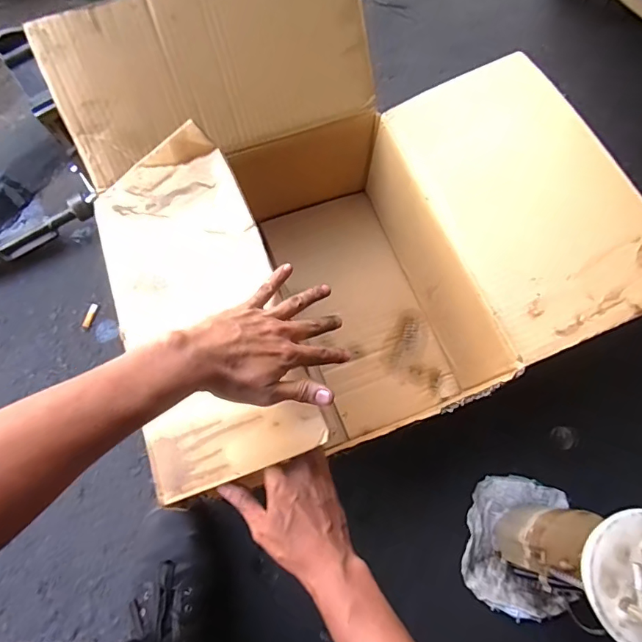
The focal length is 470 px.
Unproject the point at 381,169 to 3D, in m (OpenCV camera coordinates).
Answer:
(0.095, -0.240, 0.746)

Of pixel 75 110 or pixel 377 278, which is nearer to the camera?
pixel 75 110

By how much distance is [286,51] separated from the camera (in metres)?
0.609

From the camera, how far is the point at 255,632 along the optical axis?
0.670 metres

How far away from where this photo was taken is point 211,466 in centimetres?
50.2

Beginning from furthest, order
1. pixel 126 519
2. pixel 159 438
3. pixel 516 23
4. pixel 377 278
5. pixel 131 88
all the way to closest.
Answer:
pixel 516 23, pixel 377 278, pixel 126 519, pixel 131 88, pixel 159 438

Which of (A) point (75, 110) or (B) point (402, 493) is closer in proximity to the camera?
(A) point (75, 110)

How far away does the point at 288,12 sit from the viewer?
585 millimetres

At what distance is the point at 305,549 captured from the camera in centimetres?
45.7

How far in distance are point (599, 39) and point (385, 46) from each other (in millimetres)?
424

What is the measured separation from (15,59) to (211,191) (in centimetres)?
33.5

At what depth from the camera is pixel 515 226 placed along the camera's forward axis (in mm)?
587

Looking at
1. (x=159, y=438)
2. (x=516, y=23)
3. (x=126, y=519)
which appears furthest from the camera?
(x=516, y=23)

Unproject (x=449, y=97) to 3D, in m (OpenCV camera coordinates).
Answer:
(0.177, -0.309, 0.652)

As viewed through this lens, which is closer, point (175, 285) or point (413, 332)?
point (175, 285)

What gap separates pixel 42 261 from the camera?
819 mm

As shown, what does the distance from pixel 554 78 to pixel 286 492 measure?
1000 millimetres

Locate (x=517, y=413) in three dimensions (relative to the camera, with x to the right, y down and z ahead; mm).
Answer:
(303, 143, 740)

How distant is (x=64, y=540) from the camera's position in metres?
0.690

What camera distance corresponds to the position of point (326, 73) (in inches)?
24.94

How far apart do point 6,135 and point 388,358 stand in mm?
814

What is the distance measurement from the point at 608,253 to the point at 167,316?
0.519 m

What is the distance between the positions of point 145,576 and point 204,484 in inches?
9.17
